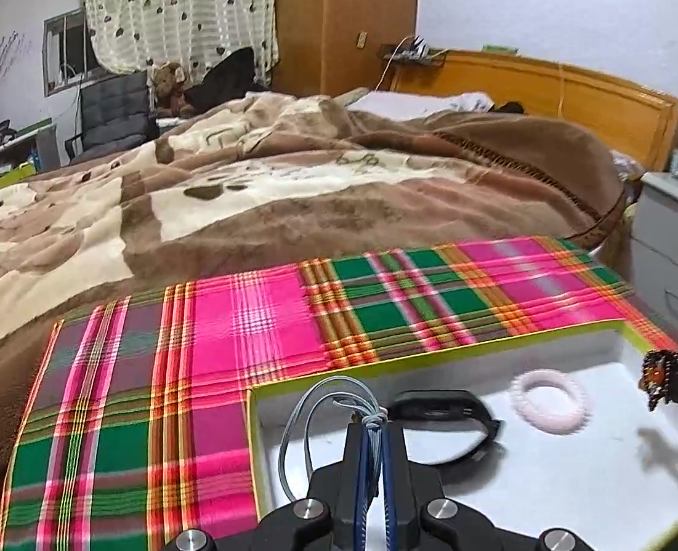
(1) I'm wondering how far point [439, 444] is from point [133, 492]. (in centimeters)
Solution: 17.6
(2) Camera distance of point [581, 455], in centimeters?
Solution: 17.2
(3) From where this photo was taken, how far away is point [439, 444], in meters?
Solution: 0.189
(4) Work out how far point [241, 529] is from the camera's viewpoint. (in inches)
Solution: 5.8
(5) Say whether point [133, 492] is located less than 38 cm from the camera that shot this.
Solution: yes
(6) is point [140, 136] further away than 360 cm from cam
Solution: no
